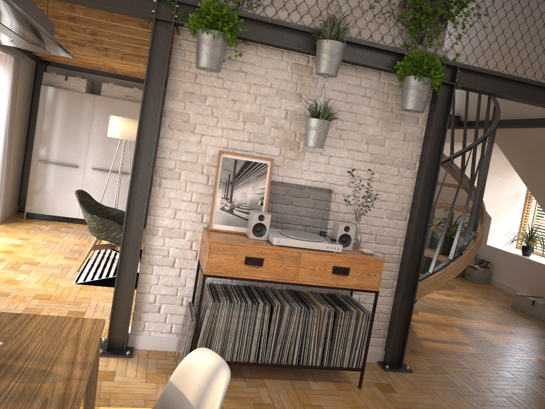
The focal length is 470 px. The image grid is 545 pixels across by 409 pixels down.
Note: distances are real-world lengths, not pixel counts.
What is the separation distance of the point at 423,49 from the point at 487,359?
9.64ft

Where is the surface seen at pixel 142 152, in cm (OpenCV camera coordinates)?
(-91, -22, 331)

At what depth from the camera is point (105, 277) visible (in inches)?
196

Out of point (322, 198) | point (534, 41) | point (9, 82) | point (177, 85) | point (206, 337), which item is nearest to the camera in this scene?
point (206, 337)

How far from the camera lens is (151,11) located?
322cm

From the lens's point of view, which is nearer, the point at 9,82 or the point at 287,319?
the point at 287,319

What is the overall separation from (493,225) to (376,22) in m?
5.77

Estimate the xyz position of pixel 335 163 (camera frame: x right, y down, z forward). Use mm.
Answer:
(488, -166, 3683)

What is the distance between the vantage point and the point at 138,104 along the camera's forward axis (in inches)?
286

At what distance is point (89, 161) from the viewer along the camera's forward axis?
23.6ft

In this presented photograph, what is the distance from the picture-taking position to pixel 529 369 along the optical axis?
14.2 feet

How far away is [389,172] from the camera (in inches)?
149

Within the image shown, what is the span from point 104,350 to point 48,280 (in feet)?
5.36

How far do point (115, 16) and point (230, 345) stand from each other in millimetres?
2622

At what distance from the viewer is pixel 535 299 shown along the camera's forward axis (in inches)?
252

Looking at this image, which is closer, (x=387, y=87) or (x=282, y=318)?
(x=282, y=318)

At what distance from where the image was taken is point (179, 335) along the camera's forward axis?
11.6ft

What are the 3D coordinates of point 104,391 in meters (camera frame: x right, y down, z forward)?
(-1.01, 1.25, 2.85)

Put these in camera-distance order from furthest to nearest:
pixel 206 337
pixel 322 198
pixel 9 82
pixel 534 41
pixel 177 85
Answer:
pixel 9 82
pixel 534 41
pixel 322 198
pixel 177 85
pixel 206 337

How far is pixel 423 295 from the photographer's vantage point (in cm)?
412

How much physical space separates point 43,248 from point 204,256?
3399 millimetres

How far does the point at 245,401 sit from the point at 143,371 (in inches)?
28.4

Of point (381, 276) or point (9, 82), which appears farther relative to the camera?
point (9, 82)
